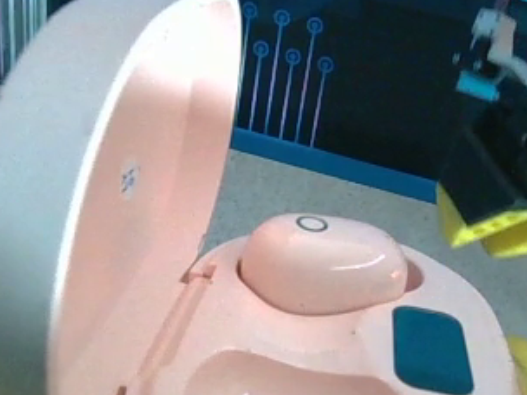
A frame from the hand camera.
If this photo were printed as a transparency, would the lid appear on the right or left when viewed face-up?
Left.

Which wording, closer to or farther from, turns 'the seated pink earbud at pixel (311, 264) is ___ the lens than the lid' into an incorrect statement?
Closer to.

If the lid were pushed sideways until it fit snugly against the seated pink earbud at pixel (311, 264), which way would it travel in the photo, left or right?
Right.

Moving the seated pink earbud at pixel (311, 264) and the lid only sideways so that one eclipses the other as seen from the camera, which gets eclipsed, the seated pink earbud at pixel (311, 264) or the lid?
The seated pink earbud.

